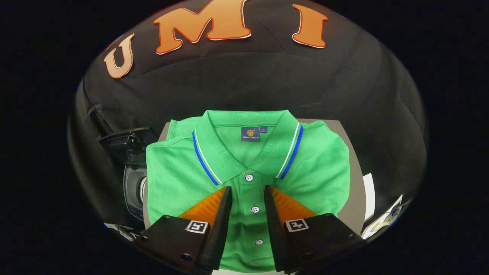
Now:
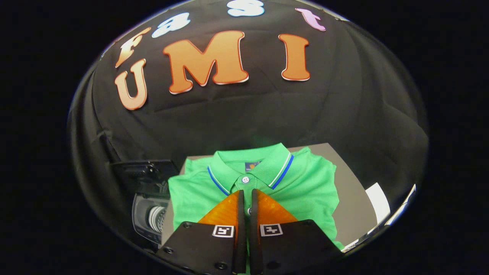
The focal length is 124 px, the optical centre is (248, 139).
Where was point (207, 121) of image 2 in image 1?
[199, 79]
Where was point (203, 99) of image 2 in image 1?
[195, 56]
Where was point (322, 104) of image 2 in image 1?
[332, 74]
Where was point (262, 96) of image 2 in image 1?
[265, 53]
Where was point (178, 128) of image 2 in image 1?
[167, 89]
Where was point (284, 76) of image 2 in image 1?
[294, 39]
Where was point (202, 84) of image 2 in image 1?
[194, 41]
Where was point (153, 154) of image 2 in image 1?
[142, 117]
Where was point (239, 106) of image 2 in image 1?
[236, 63]
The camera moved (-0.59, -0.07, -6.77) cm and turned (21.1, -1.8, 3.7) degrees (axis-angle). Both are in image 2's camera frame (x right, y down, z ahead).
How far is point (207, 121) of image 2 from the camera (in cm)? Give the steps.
In image 1: (199, 79)
Lens distortion: too large to triangulate
Estimated depth: about 59.2 cm
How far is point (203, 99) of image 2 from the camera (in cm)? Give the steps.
In image 1: (195, 56)
Lens distortion: too large to triangulate
Estimated depth: about 52.4 cm
